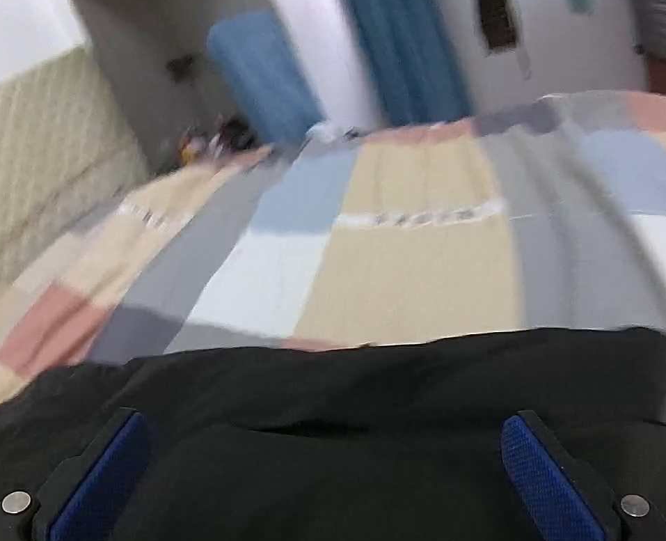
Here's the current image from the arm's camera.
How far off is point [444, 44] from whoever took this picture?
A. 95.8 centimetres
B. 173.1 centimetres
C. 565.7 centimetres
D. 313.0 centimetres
B
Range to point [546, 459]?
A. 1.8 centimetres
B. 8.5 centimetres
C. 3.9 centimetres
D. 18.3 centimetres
B
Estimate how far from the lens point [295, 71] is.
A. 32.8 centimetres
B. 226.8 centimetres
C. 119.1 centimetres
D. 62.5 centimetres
C
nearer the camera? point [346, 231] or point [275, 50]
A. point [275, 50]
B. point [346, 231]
B
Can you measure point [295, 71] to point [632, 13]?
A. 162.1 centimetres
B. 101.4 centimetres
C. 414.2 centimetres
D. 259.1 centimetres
A
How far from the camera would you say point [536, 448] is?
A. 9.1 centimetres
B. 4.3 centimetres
A
